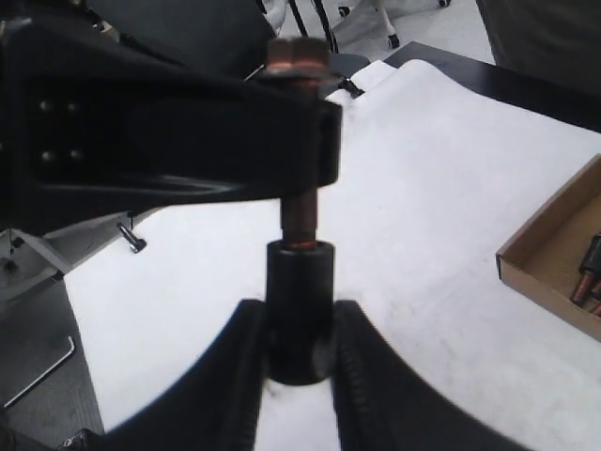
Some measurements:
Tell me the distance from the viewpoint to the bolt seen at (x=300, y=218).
Somewhere near 4.4 inches.
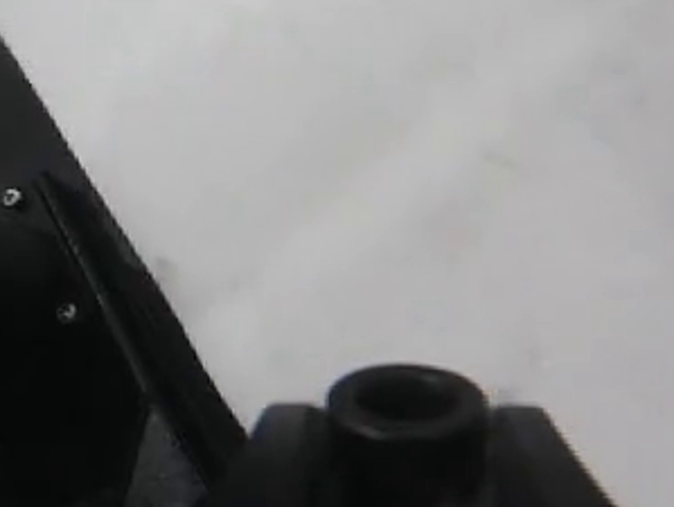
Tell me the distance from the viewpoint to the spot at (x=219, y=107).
Somewhere near 18.4 inches.
